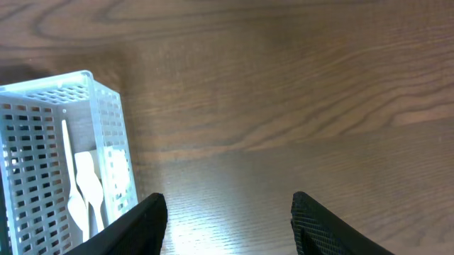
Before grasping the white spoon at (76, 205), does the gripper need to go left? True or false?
True
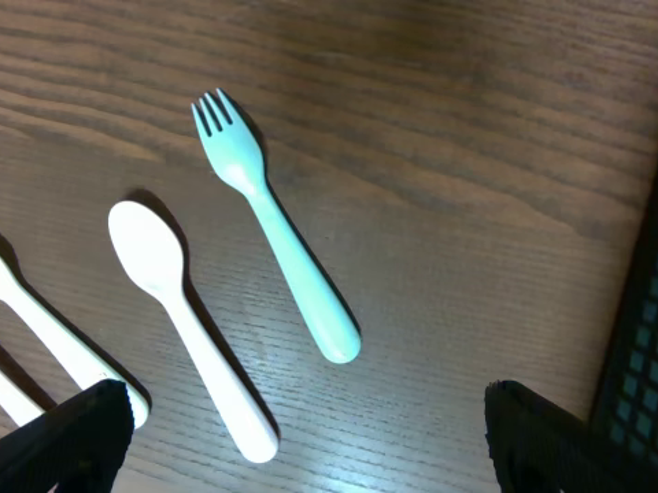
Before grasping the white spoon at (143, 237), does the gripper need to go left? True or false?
True
